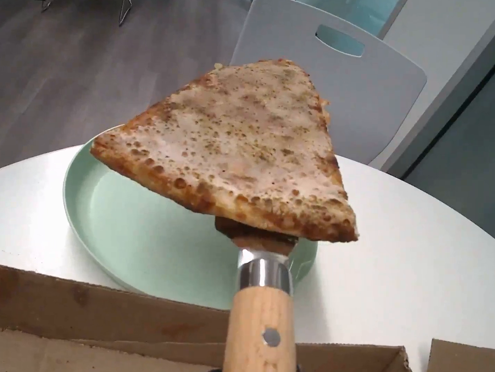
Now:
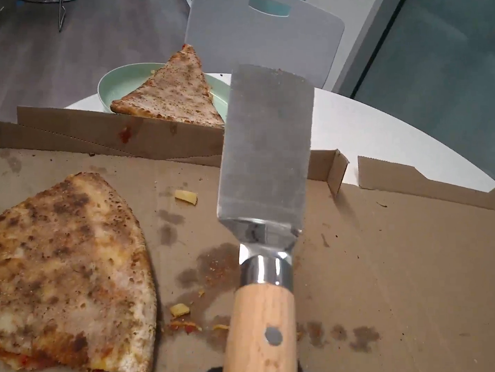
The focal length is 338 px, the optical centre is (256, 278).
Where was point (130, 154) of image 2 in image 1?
[4, 321]
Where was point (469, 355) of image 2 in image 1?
out of view
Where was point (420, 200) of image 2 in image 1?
out of view
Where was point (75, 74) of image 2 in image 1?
[124, 75]
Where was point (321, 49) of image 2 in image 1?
[393, 104]
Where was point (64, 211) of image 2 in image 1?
out of view
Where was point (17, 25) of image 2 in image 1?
[78, 11]
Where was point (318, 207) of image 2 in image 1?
out of view
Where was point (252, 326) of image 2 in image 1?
moved
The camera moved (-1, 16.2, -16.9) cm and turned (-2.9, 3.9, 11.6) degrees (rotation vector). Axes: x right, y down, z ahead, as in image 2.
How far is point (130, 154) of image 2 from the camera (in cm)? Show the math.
Match in image 1: (4, 321)
Lens distortion: too large to triangulate
Depth by eye ≈ 32.0 cm
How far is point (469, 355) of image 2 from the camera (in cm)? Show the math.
Match in image 1: out of view, so can't triangulate
Depth by eye ≈ 30.2 cm
